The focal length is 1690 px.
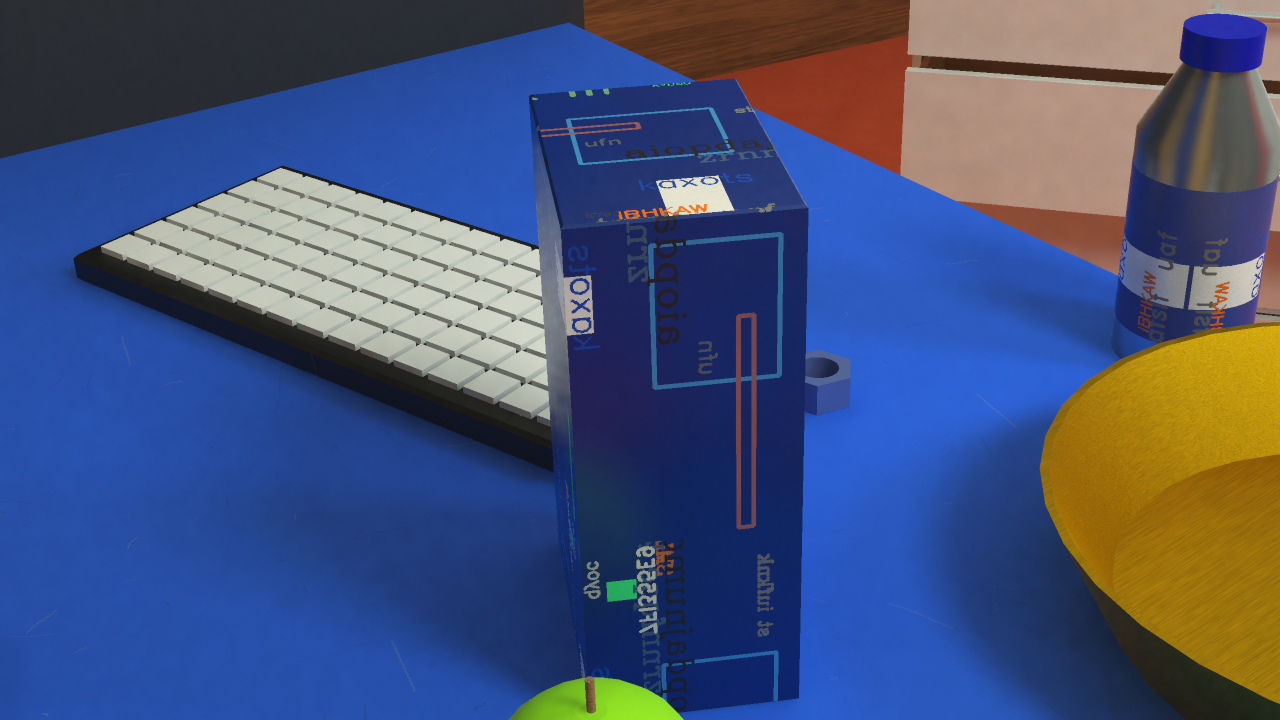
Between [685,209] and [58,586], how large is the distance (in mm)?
282

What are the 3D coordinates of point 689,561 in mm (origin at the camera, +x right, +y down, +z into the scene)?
(14, 58, 488)

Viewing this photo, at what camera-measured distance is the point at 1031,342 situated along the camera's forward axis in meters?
0.712

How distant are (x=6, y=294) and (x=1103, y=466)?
0.499m

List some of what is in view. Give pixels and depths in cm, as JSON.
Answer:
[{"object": "keyboard", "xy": [355, 299], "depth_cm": 72.8}, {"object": "bottle", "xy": [1200, 191], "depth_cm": 64.1}]

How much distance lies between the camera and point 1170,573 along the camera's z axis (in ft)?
1.846

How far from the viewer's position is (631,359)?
0.453 m

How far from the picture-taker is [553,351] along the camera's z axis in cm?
51.6

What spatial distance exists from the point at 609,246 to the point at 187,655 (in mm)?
218

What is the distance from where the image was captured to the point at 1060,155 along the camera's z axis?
1.892 m

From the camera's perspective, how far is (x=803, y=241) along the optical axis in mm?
443

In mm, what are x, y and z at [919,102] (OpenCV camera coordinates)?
(316, -292, 1912)

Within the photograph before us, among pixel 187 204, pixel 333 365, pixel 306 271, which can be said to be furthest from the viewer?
pixel 187 204

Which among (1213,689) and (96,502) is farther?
(96,502)

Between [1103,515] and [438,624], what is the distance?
22.8 cm

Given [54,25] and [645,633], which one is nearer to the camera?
[645,633]

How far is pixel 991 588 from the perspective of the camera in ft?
1.855

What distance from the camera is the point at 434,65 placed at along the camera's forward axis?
1039 mm
